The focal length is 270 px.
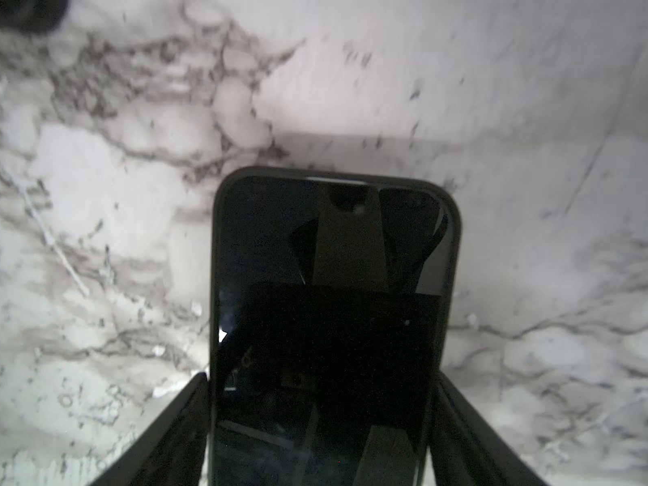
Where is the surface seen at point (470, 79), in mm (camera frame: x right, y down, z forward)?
(48, -51, 89)

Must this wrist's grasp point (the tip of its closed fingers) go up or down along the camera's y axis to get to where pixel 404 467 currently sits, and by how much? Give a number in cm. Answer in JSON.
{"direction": "down", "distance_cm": 2.1}

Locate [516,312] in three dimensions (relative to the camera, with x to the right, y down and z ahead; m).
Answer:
(0.070, 0.024, 0.101)

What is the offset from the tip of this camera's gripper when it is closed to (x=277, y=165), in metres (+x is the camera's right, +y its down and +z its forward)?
(-0.014, -0.074, 0.000)

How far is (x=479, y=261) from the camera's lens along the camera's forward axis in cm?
9.9

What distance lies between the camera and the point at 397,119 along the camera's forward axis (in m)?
0.092

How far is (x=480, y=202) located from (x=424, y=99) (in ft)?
0.127

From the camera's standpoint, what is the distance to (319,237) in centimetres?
8.2

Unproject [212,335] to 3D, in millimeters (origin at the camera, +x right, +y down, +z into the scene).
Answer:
(-36, 28, 89)

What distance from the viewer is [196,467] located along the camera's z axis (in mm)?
83

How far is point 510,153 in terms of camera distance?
9.2 centimetres

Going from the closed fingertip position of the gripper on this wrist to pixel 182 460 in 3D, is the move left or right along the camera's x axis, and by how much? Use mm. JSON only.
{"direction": "left", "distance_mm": 37}

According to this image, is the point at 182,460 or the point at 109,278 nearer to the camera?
the point at 182,460

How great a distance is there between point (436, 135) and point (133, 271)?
12.1cm

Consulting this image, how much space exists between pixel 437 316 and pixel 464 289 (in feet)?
0.080

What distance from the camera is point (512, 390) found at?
0.106 m

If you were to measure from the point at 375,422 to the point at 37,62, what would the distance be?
0.544 ft

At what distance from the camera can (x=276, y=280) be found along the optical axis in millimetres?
85

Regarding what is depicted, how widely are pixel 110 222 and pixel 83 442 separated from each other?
0.299 ft

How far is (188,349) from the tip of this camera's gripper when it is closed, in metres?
0.054

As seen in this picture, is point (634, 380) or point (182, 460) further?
point (634, 380)

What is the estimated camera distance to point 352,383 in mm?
88

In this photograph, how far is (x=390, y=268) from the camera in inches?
3.24
